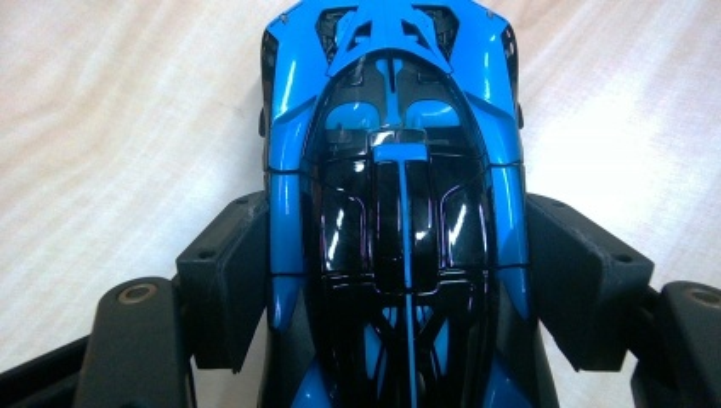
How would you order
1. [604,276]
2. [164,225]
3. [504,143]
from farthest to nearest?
1. [164,225]
2. [504,143]
3. [604,276]

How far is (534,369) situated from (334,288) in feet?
0.148

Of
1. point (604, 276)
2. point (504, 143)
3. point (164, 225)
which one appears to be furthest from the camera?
point (164, 225)

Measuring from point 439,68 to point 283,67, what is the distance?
0.038 m

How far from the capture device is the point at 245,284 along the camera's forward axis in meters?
0.075

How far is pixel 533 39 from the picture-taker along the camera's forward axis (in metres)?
0.131

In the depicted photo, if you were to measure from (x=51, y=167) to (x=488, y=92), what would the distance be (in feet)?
0.480

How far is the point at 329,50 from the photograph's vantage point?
91 millimetres

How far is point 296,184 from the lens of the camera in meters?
0.085

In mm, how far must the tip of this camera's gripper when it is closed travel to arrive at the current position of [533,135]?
58

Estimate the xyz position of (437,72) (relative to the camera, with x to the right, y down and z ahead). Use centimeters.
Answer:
(1.9, -3.2, 8.9)

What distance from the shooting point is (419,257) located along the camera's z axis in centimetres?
7.8

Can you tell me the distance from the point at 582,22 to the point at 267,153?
12.3cm

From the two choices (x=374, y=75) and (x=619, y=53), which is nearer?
(x=374, y=75)

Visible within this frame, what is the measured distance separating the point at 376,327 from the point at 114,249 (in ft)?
0.320

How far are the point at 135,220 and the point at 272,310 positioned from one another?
74 millimetres

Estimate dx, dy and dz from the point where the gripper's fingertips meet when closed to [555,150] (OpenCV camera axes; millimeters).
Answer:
(55, -25, 9)

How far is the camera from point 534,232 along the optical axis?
0.273 feet

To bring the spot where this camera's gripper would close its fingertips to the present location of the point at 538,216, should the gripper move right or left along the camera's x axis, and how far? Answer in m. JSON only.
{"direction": "right", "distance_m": 0.030}

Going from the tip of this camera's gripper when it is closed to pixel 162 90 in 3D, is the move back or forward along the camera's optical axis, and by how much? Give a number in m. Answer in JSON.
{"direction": "forward", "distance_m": 0.020}

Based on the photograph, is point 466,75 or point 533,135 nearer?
point 466,75

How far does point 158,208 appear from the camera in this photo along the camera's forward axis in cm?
12.4

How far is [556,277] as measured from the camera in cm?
7.6

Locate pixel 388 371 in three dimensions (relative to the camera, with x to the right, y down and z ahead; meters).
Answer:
(0.006, 0.034, 0.075)

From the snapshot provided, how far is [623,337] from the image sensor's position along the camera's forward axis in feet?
0.223

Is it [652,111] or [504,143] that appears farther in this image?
[652,111]

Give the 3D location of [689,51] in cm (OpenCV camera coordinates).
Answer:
(11.4, -5.3, 12.7)
